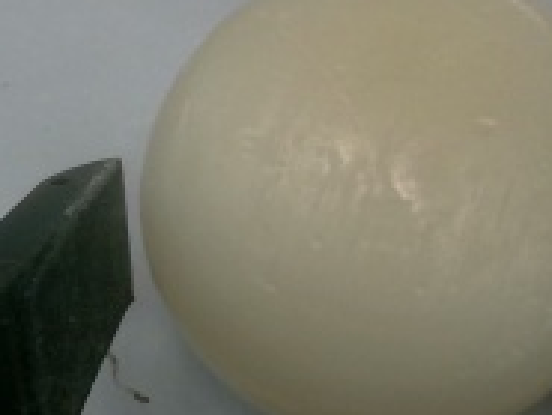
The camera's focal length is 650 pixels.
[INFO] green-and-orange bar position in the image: not in frame
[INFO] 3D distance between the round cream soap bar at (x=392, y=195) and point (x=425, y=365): 0.7 inches
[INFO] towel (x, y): not in this picture
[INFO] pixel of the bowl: no bowl in this image
